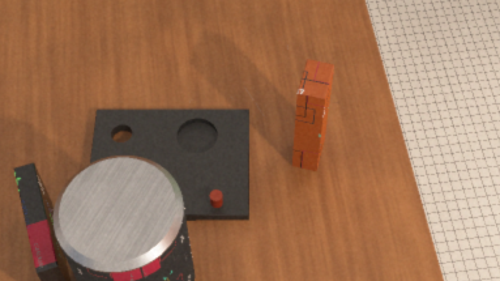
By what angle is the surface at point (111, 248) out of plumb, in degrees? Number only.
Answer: 90
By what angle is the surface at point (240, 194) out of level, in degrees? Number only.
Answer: 1
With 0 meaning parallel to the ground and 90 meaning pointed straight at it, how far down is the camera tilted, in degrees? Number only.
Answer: 58
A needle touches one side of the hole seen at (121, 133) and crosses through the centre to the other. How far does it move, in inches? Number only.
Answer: 0.6
